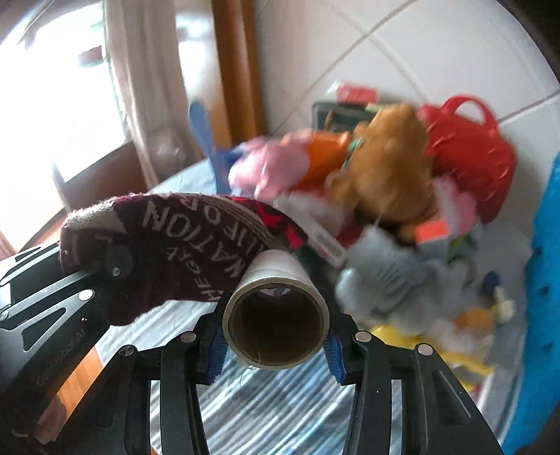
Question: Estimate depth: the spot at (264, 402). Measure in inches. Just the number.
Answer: 7.3

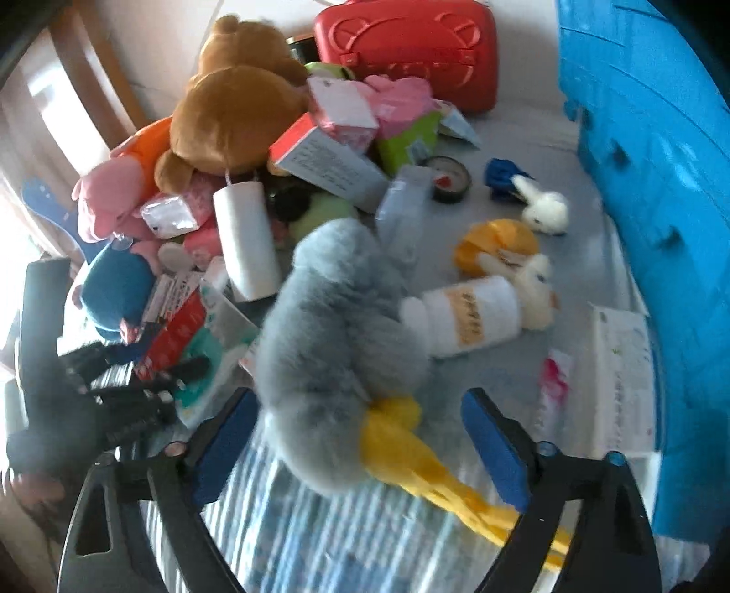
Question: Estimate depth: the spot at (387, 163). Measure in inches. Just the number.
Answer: 9.4

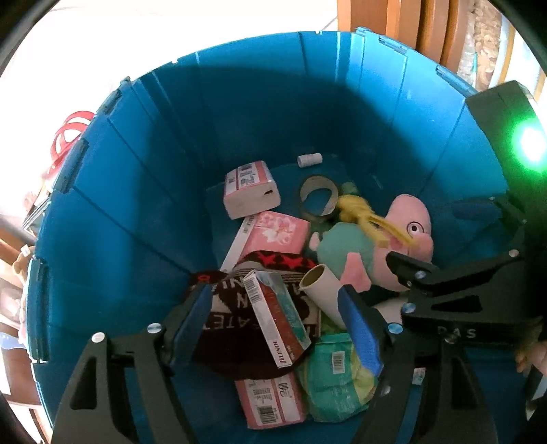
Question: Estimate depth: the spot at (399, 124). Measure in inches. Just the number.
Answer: 8.6

